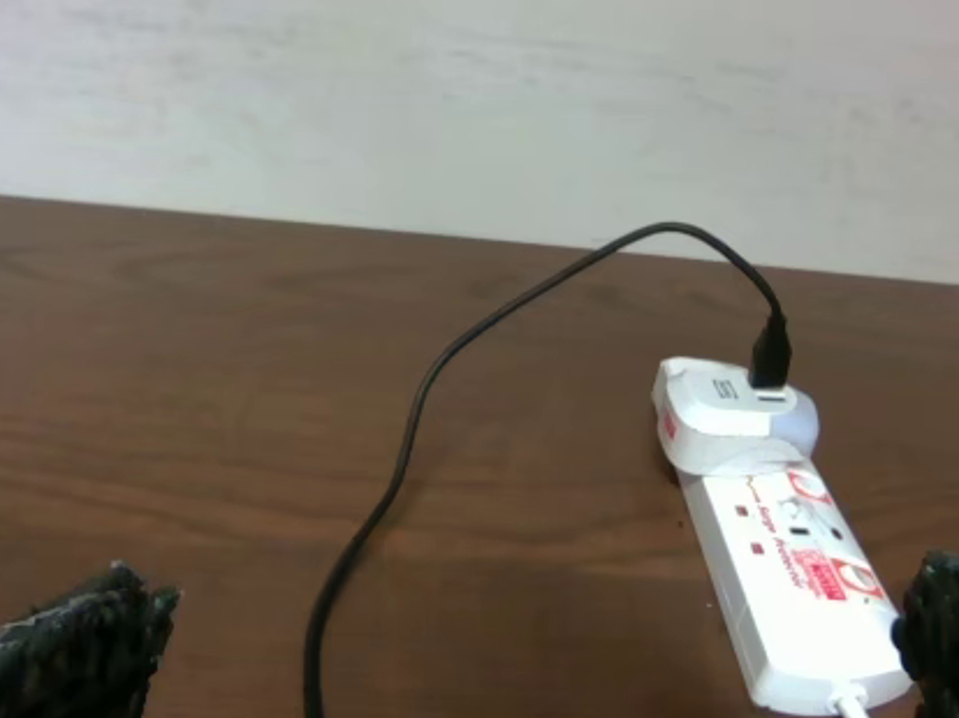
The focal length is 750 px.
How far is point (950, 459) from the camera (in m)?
0.418
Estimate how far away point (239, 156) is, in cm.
58.4
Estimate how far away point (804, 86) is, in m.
0.560
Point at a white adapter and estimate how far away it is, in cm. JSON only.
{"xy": [802, 596], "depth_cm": 28.7}
